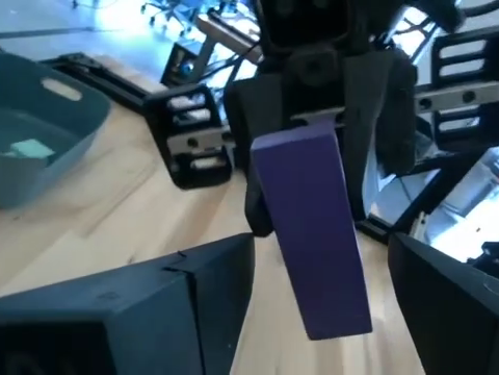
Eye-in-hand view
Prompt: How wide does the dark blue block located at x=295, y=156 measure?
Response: About 24 mm across.

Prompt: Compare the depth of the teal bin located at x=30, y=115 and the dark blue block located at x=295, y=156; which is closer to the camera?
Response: The nearer one is the dark blue block.

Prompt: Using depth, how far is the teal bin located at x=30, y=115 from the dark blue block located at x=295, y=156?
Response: About 517 mm apart.

